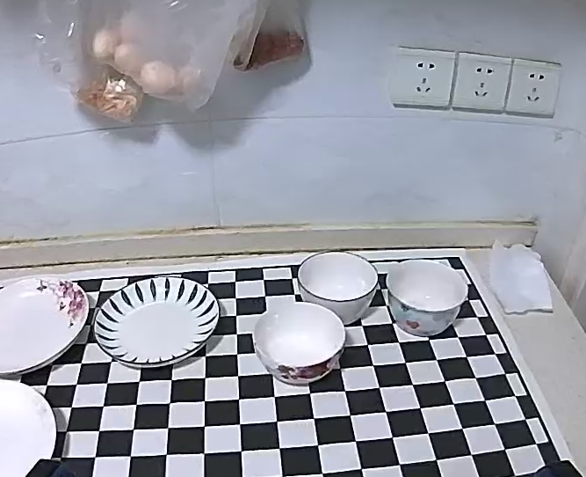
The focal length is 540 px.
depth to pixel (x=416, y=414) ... 0.60 meters
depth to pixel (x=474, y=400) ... 0.61 meters
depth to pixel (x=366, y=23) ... 0.68 meters
